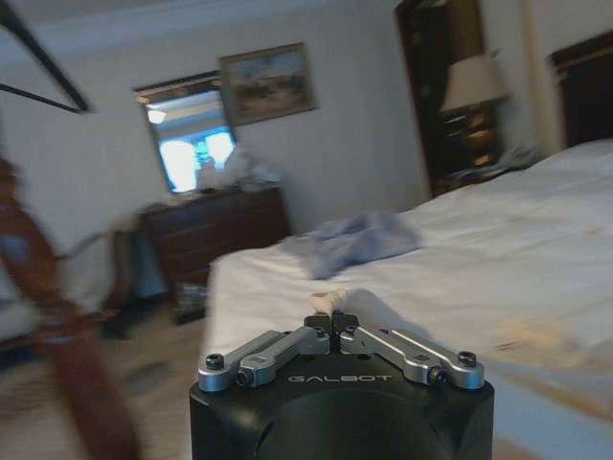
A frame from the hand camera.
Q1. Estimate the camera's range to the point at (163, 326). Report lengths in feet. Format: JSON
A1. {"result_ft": 9.6}

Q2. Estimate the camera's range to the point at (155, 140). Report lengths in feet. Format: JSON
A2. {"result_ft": 10.9}

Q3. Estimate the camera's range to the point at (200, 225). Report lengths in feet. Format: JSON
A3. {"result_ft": 10.1}

